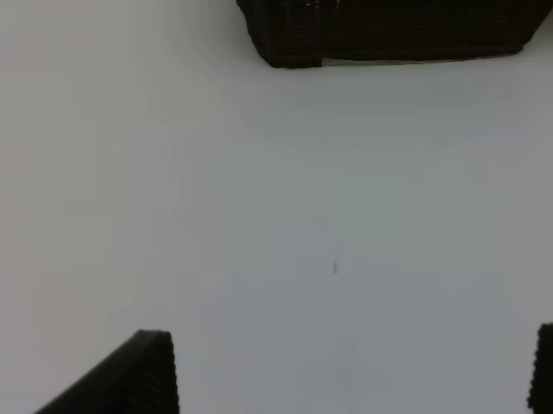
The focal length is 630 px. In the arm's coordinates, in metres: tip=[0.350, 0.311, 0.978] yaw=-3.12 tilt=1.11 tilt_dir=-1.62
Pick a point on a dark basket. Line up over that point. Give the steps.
Dark basket: pixel (404, 15)
Going straight down, the gripper lands: below the picture
Offset right in the picture ≈ 0.078 m
Offset up in the picture ≈ 0.381 m
Picture right, in the arm's axes = (cos(yaw), sin(yaw)) = (cos(-3.12), sin(-3.12)) = (-1.000, -0.022)
Picture up, in the arm's axes = (-sin(yaw), cos(yaw)) = (0.022, -1.000)
Move = offset right · picture right + offset up · picture up = 0.078 · (-1.000, -0.022) + 0.381 · (0.022, -1.000) = (-0.070, -0.383) m
Target = tip + move = (0.350, 0.311) + (-0.070, -0.383) = (0.280, -0.072) m
Distance to move = √((-0.070)² + (-0.383)²) = 0.389 m
Lined up before moving (within 0.02 m)? 0.389 ≥ 0.02, so no
